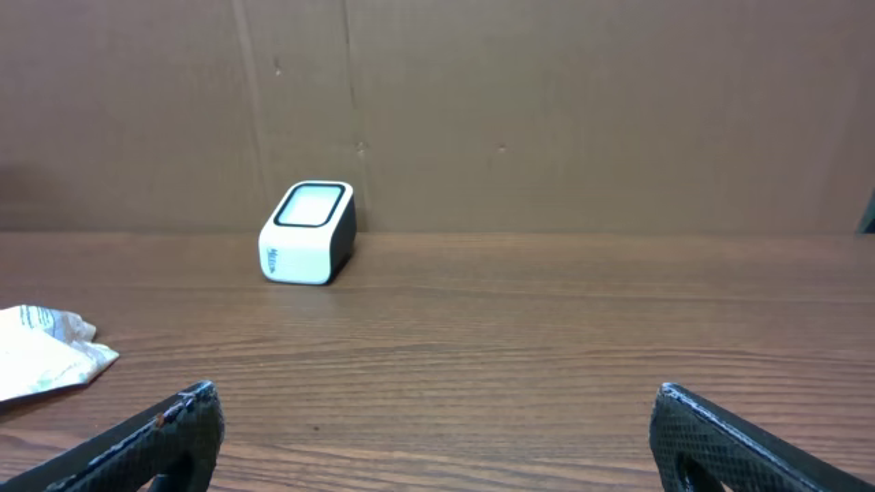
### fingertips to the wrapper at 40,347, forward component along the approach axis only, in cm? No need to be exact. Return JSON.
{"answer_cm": 22}

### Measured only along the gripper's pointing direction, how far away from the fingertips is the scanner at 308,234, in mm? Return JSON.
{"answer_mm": 391}

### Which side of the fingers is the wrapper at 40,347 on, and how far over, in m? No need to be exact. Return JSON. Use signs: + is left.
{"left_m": 0.33}

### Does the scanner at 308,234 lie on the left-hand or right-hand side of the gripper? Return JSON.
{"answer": "left"}

